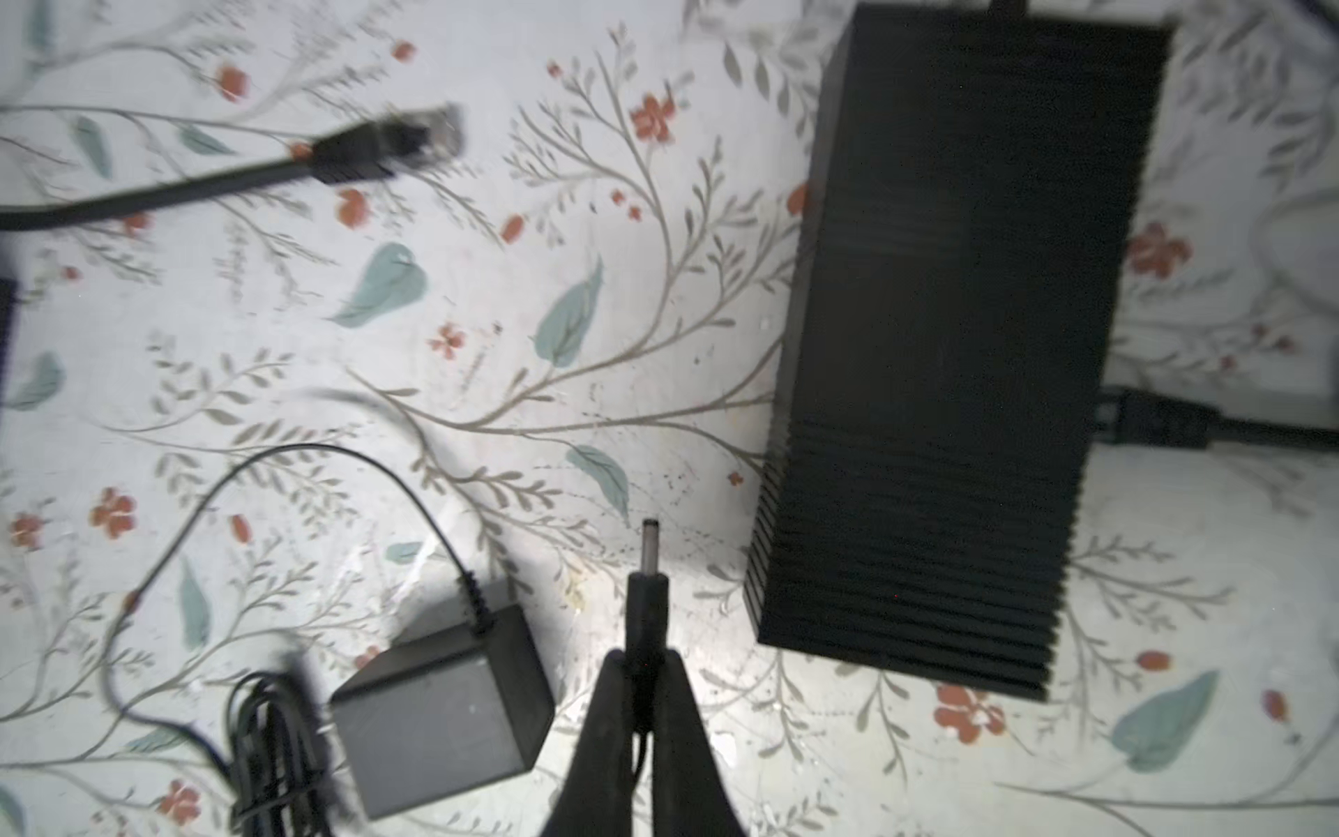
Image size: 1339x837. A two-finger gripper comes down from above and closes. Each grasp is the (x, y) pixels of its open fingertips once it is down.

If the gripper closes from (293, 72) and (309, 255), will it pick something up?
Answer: No

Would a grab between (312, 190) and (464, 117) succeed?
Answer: No

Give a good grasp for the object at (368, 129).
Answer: [[361, 94], [389, 216]]

